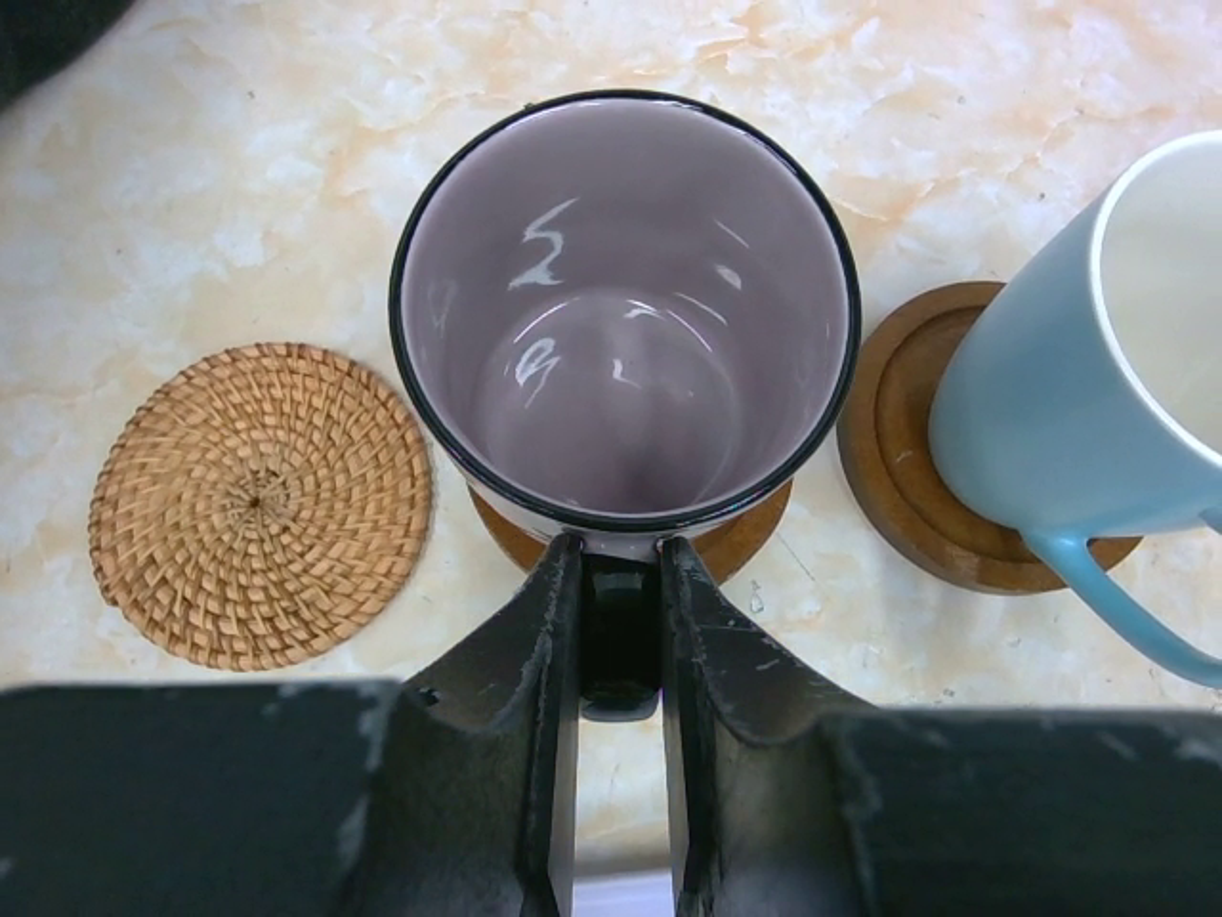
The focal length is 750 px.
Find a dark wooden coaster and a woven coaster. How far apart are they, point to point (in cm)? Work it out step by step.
Dark wooden coaster: at (951, 543), depth ≈ 23.9 cm
Woven coaster: at (260, 507), depth ≈ 23.7 cm
Offset in the image plane ≈ 22.2 cm
Depth offset = 23.9 - 23.7 = 0.2 cm
Distance = √(offset in the image plane² + depth offset²) = √(22.2² + 0.2²) = 22.2 cm
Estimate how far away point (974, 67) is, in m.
0.302
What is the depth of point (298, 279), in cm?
26.4
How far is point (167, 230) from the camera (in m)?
0.267
